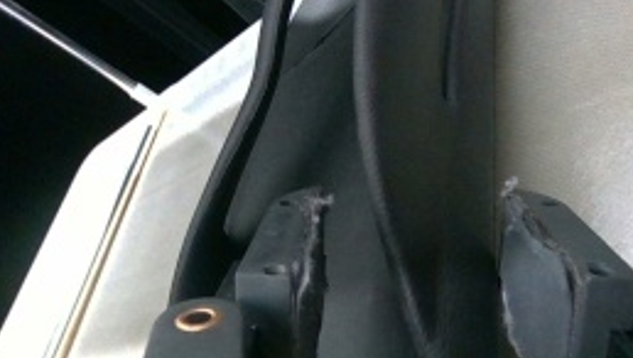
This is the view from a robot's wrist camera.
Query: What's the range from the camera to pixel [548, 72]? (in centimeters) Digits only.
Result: 14.8
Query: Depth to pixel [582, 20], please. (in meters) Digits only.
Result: 0.148
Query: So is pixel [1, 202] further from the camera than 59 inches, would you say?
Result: nope
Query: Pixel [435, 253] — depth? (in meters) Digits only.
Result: 0.088
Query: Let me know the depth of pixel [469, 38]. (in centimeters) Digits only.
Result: 13.5
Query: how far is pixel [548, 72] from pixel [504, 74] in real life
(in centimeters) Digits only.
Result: 1.5
